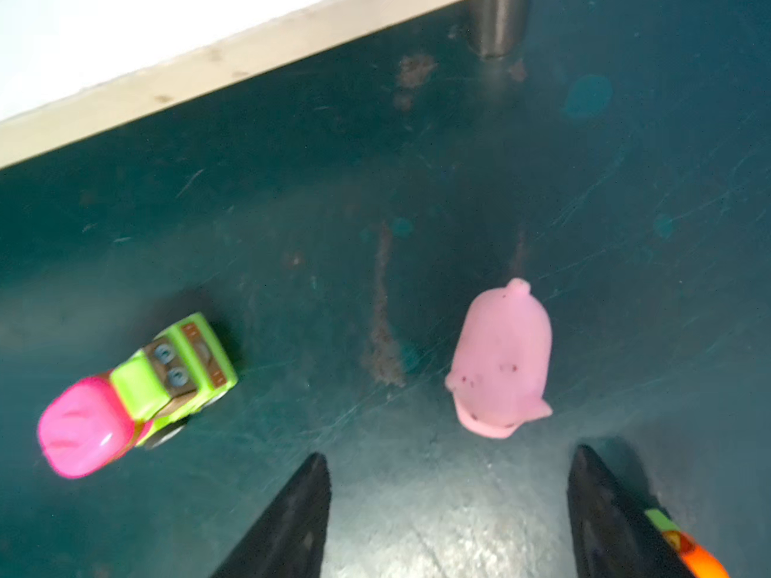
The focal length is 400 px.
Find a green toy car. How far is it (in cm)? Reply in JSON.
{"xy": [128, 408], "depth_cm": 12.8}
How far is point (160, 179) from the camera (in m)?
0.166
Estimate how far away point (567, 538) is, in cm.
13.9
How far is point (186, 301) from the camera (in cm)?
16.0
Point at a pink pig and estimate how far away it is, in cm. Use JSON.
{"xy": [501, 361], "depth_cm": 12.4}
